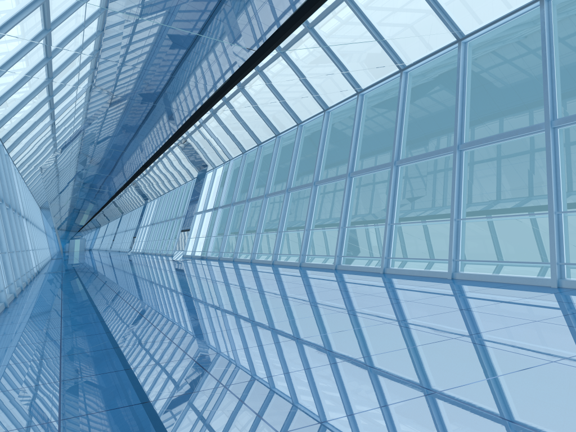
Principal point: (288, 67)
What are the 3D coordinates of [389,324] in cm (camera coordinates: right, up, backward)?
(102, -258, -478)

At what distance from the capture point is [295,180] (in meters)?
36.9

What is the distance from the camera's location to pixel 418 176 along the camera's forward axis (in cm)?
4441

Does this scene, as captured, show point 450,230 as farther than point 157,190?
No

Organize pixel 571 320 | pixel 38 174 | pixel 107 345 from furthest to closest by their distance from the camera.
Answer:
pixel 38 174 → pixel 107 345 → pixel 571 320

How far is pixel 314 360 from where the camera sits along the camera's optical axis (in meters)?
3.70

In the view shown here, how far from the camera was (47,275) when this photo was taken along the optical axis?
1800 centimetres

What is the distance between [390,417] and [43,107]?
11.1m

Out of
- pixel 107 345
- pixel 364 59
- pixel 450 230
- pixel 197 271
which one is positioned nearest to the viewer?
pixel 107 345

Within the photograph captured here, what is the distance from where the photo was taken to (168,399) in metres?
3.04

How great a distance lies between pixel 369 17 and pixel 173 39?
2.91 m

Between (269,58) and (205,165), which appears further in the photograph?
(205,165)

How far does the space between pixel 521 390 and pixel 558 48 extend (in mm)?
60798

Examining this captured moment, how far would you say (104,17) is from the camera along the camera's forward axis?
6714mm

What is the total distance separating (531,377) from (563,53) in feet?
199

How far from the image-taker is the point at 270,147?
39.7 m

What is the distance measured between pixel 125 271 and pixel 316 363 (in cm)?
1496

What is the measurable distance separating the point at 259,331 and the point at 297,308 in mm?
1388

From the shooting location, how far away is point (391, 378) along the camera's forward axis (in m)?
3.12

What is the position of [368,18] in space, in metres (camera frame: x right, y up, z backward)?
(1.16, 0.70, -6.88)

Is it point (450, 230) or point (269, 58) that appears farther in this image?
point (450, 230)

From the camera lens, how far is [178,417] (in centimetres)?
272

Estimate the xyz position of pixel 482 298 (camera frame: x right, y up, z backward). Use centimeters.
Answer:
(239, -285, -587)
